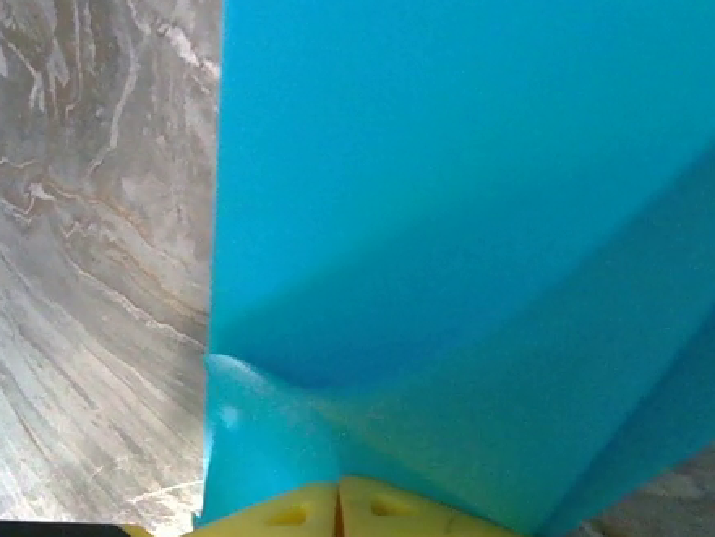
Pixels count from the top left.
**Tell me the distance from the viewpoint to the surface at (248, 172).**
Relative to the camera, the surface at (248, 172) sits at a depth of 92 millimeters.

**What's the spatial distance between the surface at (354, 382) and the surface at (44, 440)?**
Measured in 3D, the distance from the surface at (354, 382) to the surface at (44, 440) is 136 millimeters.

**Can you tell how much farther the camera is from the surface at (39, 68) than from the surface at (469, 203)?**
Measured from the camera, the surface at (39, 68) sits behind the surface at (469, 203) by 58 millimeters.

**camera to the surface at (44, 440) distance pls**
Seen from the camera, the surface at (44, 440) lies at a depth of 181 millimeters.

